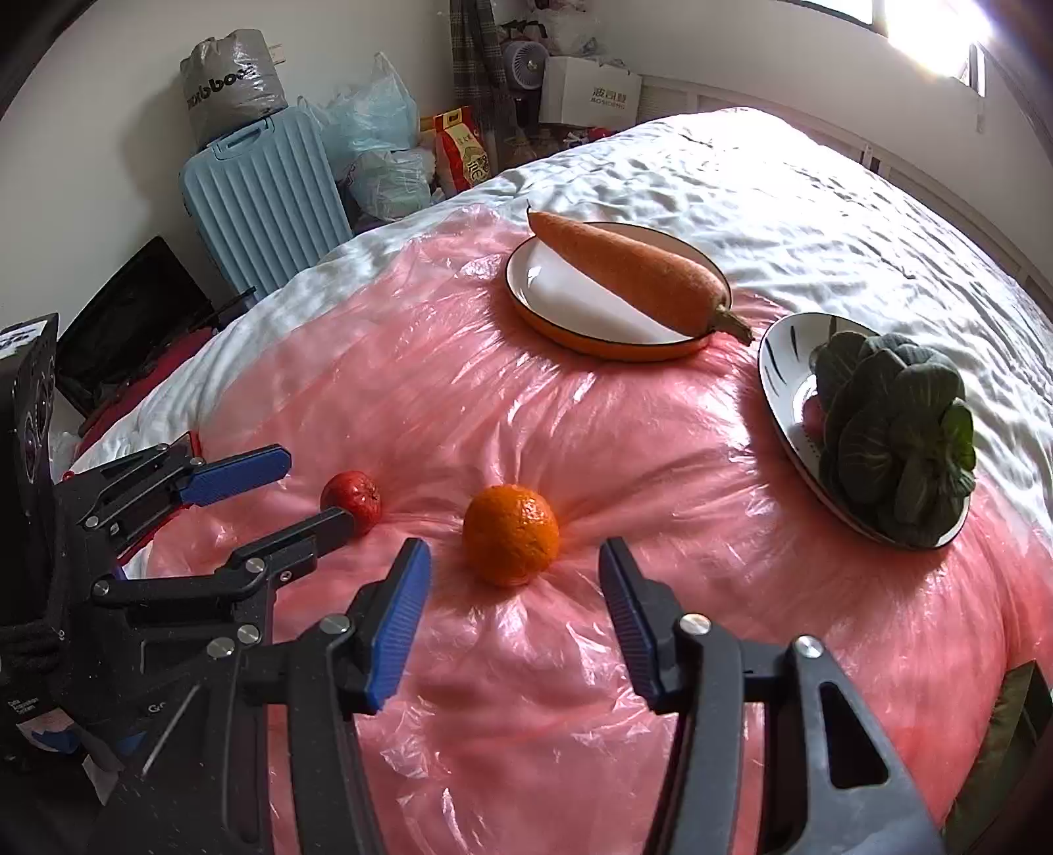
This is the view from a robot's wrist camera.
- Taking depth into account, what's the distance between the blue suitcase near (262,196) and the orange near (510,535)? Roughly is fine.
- 1314 millimeters.
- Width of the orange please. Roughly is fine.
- 43 millimeters.
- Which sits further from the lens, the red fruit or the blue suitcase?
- The blue suitcase.
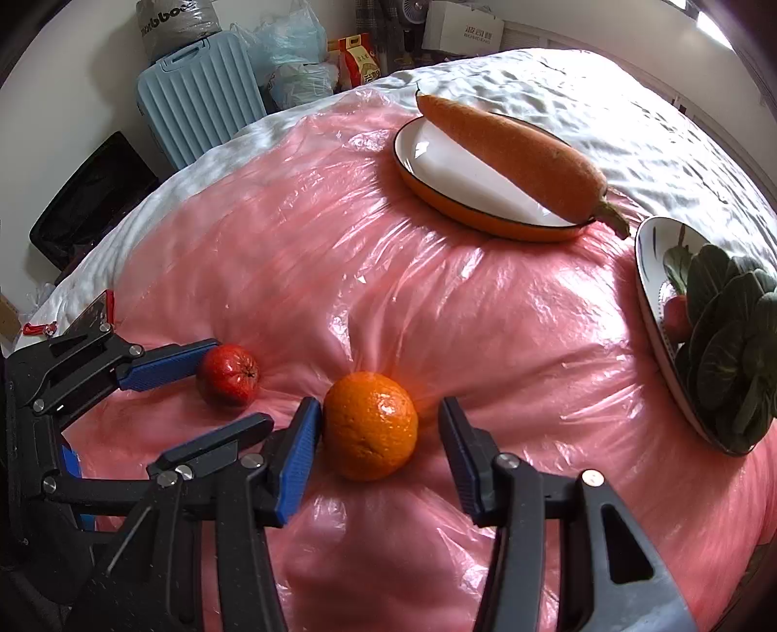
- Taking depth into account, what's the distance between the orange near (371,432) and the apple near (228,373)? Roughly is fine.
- 71 millimeters.
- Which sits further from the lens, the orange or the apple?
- The apple.
